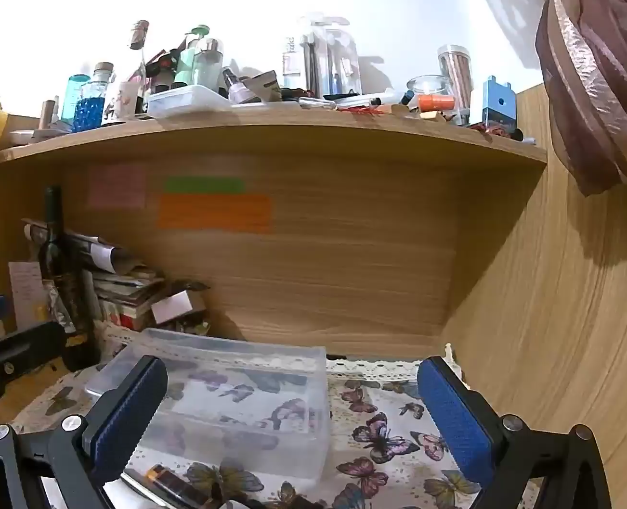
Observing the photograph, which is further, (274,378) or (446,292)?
(446,292)

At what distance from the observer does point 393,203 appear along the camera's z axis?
0.47 metres

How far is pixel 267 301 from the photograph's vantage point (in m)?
0.51

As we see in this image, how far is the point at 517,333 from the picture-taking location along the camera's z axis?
0.909 ft

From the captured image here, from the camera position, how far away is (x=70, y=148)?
261mm

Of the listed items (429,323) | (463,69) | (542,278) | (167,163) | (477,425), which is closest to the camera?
(477,425)

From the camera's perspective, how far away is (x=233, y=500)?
20.0 cm

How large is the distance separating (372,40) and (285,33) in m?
0.16

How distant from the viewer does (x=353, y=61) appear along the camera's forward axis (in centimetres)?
39.3

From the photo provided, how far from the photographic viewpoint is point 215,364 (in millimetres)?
426

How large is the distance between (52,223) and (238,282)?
330mm

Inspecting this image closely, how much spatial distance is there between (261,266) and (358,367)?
0.754ft

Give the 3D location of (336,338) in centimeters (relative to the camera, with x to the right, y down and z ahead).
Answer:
(4.2, 14.9, 51.6)

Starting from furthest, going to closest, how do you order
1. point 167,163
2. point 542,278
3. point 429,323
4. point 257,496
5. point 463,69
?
point 429,323, point 167,163, point 463,69, point 542,278, point 257,496

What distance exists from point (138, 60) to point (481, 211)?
530 mm

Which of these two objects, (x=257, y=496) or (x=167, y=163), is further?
(x=167, y=163)

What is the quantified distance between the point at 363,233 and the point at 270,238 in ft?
0.49

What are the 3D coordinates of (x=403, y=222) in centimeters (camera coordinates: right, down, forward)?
(14.7, -5.3, 47.3)

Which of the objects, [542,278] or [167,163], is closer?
[542,278]

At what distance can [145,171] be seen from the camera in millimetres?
462

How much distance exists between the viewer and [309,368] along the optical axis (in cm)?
44.6

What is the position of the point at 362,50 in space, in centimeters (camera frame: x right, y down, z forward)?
(9.2, -36.1, 43.2)

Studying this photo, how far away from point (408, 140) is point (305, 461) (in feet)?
1.08
